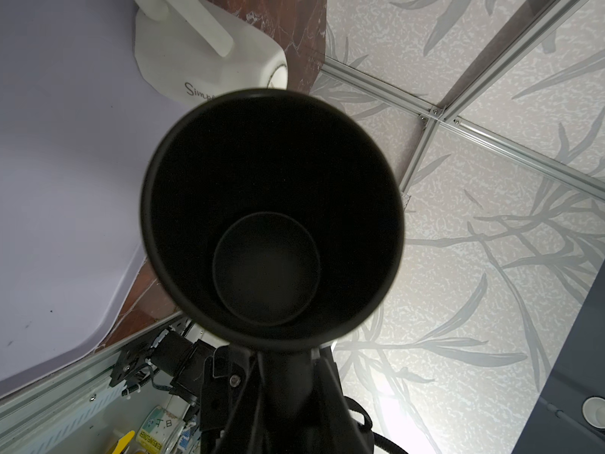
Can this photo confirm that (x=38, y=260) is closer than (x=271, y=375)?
No

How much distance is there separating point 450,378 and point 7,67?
0.994 metres

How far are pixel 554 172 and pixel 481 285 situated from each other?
1.174 ft

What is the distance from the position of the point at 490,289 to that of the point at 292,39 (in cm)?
80.4

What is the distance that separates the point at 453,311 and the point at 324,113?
2.789 feet

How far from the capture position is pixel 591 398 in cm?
151.7

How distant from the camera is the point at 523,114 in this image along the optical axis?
0.648 metres

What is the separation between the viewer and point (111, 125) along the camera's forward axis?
0.697ft

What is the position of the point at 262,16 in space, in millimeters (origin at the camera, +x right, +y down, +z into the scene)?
(-57, -279, 357)

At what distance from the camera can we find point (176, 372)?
0.454 meters

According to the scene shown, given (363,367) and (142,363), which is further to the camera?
(363,367)

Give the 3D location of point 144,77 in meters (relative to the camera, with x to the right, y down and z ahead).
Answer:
(-0.140, -0.124, 0.219)

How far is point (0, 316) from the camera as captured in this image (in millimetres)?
194

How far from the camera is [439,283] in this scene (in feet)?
2.532

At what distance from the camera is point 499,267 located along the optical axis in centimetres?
76.3

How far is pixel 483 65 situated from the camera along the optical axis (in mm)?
581

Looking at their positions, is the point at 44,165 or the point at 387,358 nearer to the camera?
the point at 44,165
